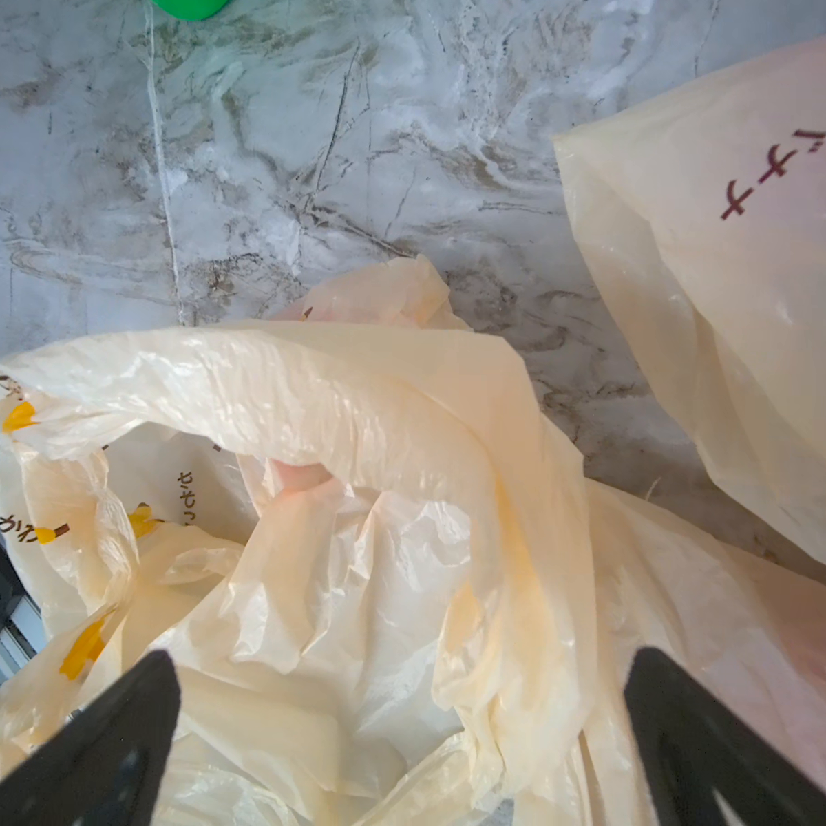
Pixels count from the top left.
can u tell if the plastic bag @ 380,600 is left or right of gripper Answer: left
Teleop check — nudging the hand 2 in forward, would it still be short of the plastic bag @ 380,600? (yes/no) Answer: yes
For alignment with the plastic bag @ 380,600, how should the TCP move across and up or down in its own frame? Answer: left: 0.5 in, then down: 3.5 in
